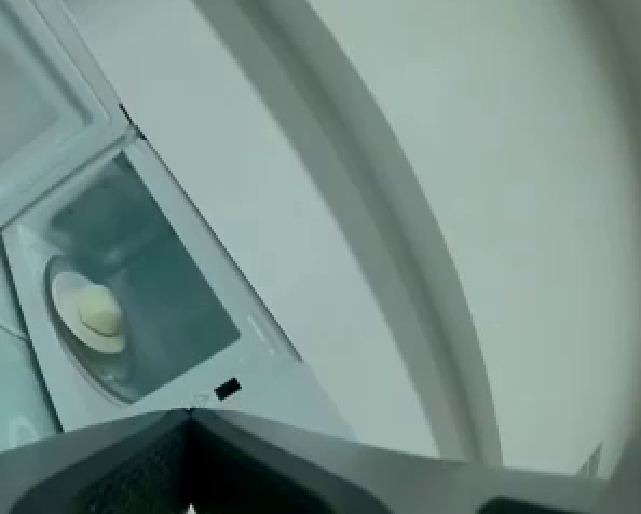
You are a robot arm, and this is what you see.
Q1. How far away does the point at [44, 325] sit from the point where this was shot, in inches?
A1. around 10.5 in

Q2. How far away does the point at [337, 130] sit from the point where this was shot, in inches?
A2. around 35.1 in

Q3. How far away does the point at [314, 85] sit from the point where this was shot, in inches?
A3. around 33.4 in

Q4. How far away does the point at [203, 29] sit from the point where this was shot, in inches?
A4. around 27.7 in

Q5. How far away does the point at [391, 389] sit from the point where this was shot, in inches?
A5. around 43.0 in

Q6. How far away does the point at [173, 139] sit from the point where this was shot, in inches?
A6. around 27.9 in

